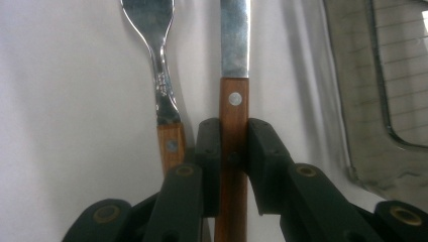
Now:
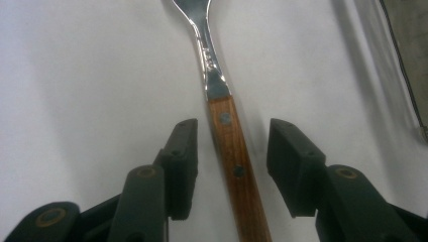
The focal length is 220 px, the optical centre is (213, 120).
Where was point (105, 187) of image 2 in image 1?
[43, 201]
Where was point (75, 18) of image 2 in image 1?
[21, 20]
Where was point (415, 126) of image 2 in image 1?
[347, 165]
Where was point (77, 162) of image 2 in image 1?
[13, 174]
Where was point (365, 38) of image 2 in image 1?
[315, 81]
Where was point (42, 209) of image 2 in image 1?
on the gripper
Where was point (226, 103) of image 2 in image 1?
[175, 131]
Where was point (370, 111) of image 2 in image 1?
[312, 148]
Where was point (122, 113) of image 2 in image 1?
[68, 127]
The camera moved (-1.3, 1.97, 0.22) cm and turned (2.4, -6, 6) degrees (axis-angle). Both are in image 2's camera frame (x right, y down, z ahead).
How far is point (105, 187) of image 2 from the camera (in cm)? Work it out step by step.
Match in image 1: (43, 201)
Lens distortion: small
With the camera's turn undone = (43, 201) rotated by (-2.4, 6, -6) degrees = (84, 221)
Disparity in y = 221 - 187 = 34 px
Pixels from centre = 221 - 120 = 101 px
Depth = (focal length * move down - pixels from centre * move ahead) / disparity = (220 * 1.97 - 101 * 0.22) / 34 = (433.4 - 22.22) / 34 = 411.18 / 34 = 12.1 cm
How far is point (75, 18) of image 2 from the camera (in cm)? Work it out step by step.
Match in image 1: (21, 20)
Lens distortion: small
With the camera's turn undone = (21, 20) rotated by (-2.4, 6, -6) degrees = (53, 56)
Disparity in y = 56 - 18 = 38 px
Pixels from centre = 56 - 120 = -64 px
Depth = (focal length * move down - pixels from centre * move ahead) / disparity = (220 * 1.97 - (-64) * 0.22) / 38 = (433.4 - (-14.08)) / 38 = 447.48 / 38 = 11.8 cm
